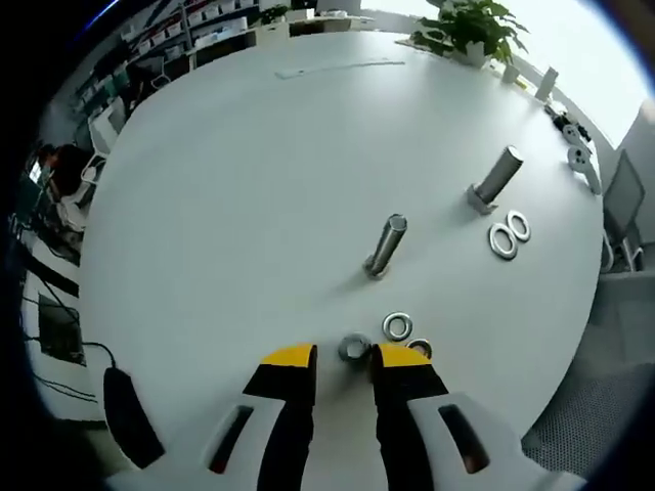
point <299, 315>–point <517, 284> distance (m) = 0.18
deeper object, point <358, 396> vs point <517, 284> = point <517, 284>
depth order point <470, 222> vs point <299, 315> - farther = point <470, 222>
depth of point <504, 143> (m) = 0.22
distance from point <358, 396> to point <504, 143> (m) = 0.36
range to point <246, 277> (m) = 0.14
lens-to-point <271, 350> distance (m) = 0.12
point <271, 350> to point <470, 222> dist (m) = 0.18
